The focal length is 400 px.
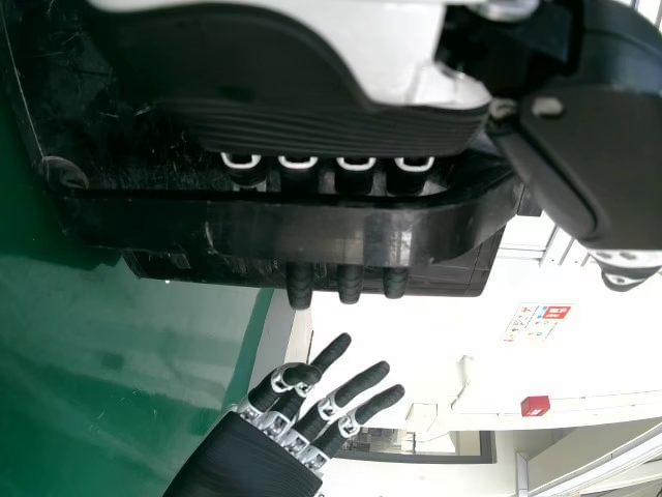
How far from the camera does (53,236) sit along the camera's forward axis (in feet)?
0.695

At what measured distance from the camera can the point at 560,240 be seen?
2.291 ft

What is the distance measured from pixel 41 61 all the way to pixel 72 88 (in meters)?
0.021

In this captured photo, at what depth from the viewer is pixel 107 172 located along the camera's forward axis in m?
0.178

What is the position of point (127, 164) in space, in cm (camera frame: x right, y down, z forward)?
(-10.1, -3.5, 17.4)

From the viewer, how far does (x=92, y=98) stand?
15.2cm

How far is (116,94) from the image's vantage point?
151mm

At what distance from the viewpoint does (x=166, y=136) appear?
165 millimetres

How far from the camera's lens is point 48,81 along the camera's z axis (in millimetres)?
145

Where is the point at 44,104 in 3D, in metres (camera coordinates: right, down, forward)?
(-0.140, -0.063, 0.153)

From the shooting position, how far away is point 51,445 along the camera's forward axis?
0.682 feet

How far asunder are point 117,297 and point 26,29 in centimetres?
21.7

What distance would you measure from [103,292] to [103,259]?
0.086 feet

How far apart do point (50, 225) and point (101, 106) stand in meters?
0.103

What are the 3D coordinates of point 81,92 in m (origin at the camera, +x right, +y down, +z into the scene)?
(-0.116, -0.065, 0.150)

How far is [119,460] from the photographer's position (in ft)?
0.972
